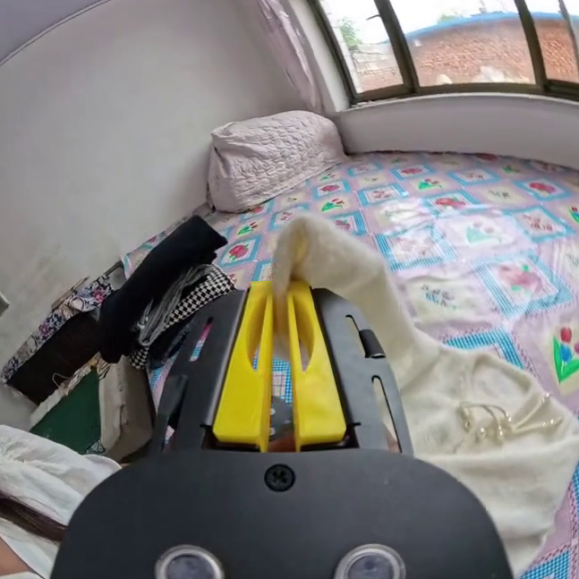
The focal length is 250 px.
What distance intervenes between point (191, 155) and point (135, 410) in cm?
196.1

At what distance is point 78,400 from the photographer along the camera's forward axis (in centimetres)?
153.6

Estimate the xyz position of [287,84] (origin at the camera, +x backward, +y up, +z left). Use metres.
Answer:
(-1.789, 1.781, 0.010)

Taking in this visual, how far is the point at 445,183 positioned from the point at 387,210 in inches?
15.41

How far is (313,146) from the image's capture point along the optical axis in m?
1.748

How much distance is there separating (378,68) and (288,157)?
1050 millimetres

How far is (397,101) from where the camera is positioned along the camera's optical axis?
1.355m

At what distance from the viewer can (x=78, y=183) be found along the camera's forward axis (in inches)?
56.89

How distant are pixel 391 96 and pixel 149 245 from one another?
2.241 meters

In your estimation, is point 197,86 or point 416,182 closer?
point 416,182

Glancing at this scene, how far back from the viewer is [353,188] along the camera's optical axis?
139.7 centimetres

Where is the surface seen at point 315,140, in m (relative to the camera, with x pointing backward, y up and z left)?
(-1.736, 1.136, -0.201)

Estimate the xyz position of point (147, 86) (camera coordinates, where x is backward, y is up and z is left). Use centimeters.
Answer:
(-143.0, 160.7, 112.4)

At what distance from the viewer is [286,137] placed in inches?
64.92

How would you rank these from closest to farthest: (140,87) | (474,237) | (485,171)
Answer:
(474,237)
(485,171)
(140,87)

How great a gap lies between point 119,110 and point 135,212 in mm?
857

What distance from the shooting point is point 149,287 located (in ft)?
2.511

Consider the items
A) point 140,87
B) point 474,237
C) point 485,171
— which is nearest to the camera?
point 474,237

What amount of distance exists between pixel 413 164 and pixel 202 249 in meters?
1.397

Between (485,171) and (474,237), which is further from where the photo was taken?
(485,171)

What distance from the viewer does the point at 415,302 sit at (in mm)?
675

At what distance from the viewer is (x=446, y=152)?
1.382 metres
